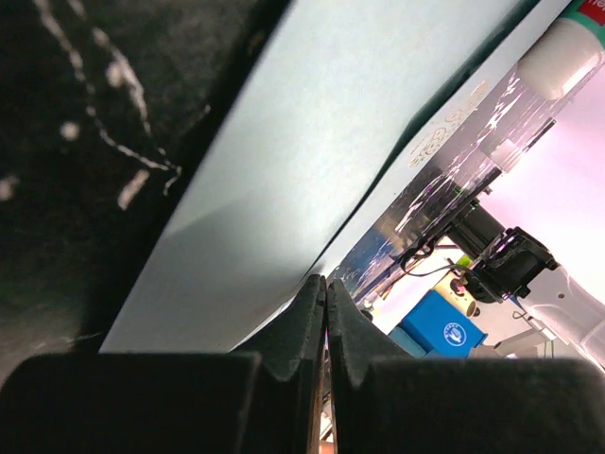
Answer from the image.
**Question:** Camera-to-spot at <592, 348> range?
a: 0.402 meters
b: 0.647 meters
c: 0.250 meters
**Answer:** a

**Question:** Which is further into the scene, the spot at <169, 422> or the spot at <475, 69>?
a: the spot at <169, 422>
b: the spot at <475, 69>
**Answer:** b

**Question:** From this vantage point, how far off is the spot at <292, 189>?
a: 0.074 meters
b: 0.037 meters
c: 0.148 meters
d: 0.296 meters
**Answer:** a

